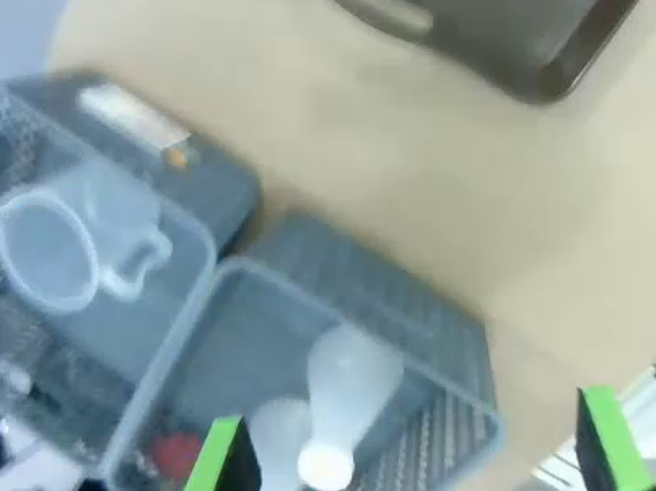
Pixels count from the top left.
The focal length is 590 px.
Prompt: distance camera the spot at pixel 350,57
Measure in mm.
Response: 416 millimetres

Prompt: Length of the straight line joining the spot at pixel 116,225 and the spot at pixel 46,251 (mm)?
Response: 82 millimetres

Prompt: Give me the depth of the spot at pixel 370,121. Measure in mm.
Response: 433 millimetres

Prompt: how far away is the spot at pixel 155,4 from the camera in this shot
Measure in mm.
Response: 427 millimetres

Prompt: Need depth of the spot at pixel 559,347 from the camera. Measure in mm.
Response: 478 millimetres

